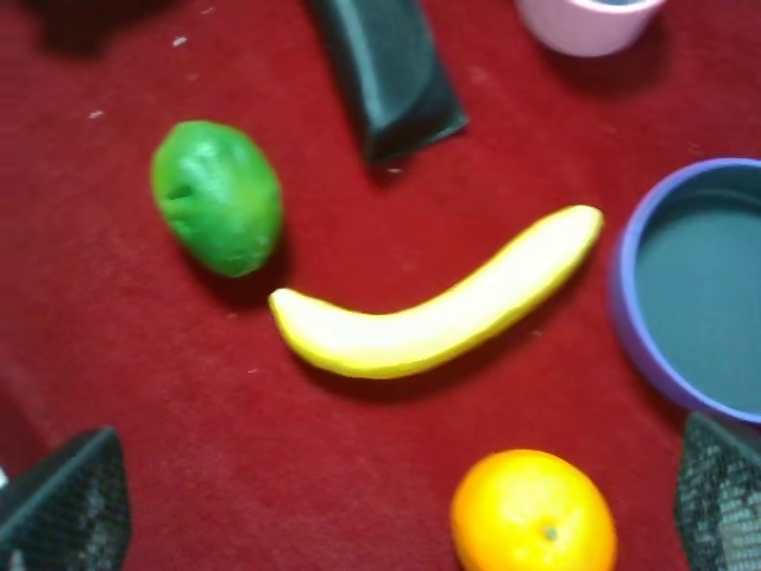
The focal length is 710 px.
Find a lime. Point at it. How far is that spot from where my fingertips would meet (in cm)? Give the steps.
Where the fingertips would meet: pixel (406, 474), depth ≈ 12.0 cm
Lime: pixel (215, 181), depth ≈ 35.9 cm
Forward = object depth − fingertip depth = 35.9 − 12.0 = 23.9 cm
Right of the fingertips ≈ -8.6 cm
Down from the fingertips ≈ -8.5 cm
Distance = √(forward² + right² + down²) = √(23.9² + (-8.6)² + (-8.5)²) = 26.8 cm
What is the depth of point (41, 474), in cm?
10.5
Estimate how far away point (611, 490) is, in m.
0.40
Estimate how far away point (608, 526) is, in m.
0.34
